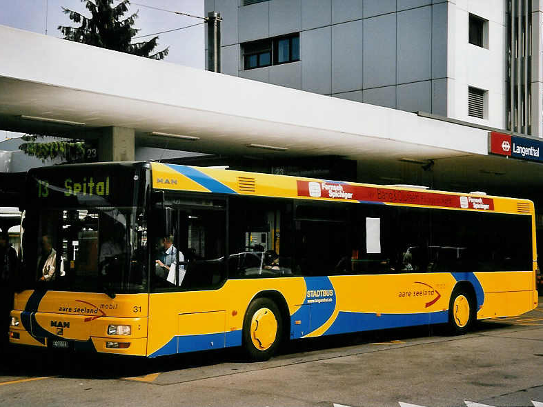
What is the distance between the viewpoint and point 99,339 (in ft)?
31.2

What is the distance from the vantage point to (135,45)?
39.2 m

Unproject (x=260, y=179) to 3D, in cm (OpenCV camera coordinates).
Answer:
(-17, -36, 1162)

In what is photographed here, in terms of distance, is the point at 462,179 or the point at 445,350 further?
the point at 462,179

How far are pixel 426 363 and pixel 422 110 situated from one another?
56.4ft

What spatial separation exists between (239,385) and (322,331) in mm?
3353

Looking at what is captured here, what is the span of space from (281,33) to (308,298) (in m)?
21.0

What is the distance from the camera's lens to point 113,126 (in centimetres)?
1660

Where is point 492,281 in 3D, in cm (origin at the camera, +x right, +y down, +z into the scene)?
(456, 162, 1591)

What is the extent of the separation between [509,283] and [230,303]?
790 cm

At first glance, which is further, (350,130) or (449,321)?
(350,130)

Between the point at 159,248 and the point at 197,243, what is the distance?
0.78m

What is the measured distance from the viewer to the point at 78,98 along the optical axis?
44.8ft

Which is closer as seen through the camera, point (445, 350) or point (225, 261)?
point (225, 261)

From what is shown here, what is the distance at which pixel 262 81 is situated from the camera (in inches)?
1257

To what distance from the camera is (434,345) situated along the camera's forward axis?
1335cm

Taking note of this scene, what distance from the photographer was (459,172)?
26.3 m

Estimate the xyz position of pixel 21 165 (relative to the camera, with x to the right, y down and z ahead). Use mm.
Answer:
(-12735, -1912, 38955)

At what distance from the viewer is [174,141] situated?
756 inches

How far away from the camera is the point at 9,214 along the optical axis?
3086cm

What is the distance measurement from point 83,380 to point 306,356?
3772 mm

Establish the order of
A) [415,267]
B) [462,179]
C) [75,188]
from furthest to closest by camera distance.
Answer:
[462,179], [415,267], [75,188]

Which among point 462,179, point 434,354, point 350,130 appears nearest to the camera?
point 434,354
